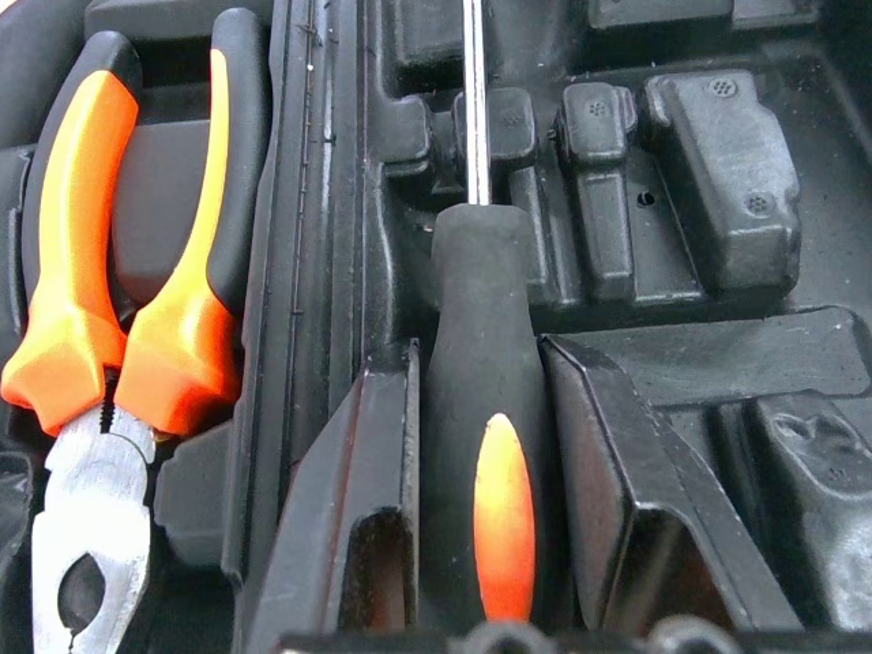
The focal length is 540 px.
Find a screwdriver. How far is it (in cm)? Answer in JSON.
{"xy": [469, 341], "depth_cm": 8.2}
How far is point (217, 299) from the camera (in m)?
0.103
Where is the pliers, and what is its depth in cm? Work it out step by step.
Pixel: (97, 300)
Opposite edges: (29, 319), (232, 341)
Apparent span = √((232 - 29)² + (341 - 319)²) = 204 px
Actual span ≈ 3.9 cm
Depth = focal length × actual span / apparent span = 540 × 3.9 / 204 = 10.3 cm
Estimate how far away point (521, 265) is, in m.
0.094
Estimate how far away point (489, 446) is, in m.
0.076
